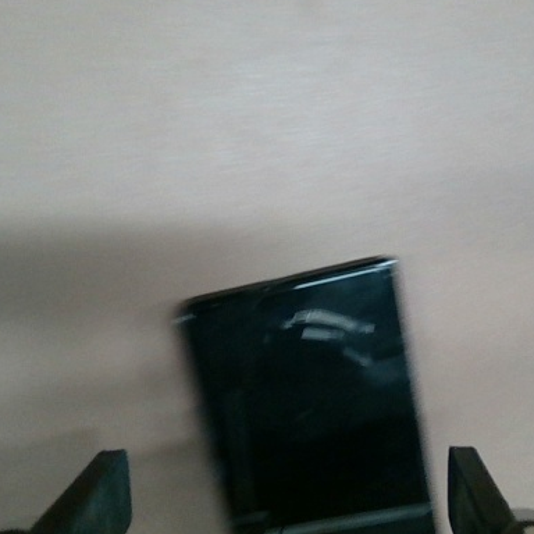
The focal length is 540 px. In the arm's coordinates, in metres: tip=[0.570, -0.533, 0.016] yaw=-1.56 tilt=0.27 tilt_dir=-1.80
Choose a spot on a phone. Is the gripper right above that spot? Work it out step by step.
Phone: at (306, 402)
Where the gripper would land: (284, 439)
Offset right in the image ≈ 0.007 m
Offset up in the image ≈ 0.012 m
Image right, in the arm's axes = (cos(yaw), sin(yaw)) = (cos(-1.56), sin(-1.56)) = (0.011, -1.000)
Image up, in the arm's axes = (-sin(yaw), cos(yaw)) = (1.000, 0.011)
Move = offset right · image right + offset up · image up = 0.007 · (0.011, -1.000) + 0.012 · (1.000, 0.011) = (0.012, -0.007) m
Goal = tip + move = (0.570, -0.533) + (0.012, -0.007) = (0.582, -0.540) m
Distance to move = √(0.012² + (-0.007)²) = 0.014 m
Lined up (within 0.02 m)? 0.014 < 0.02, so yes
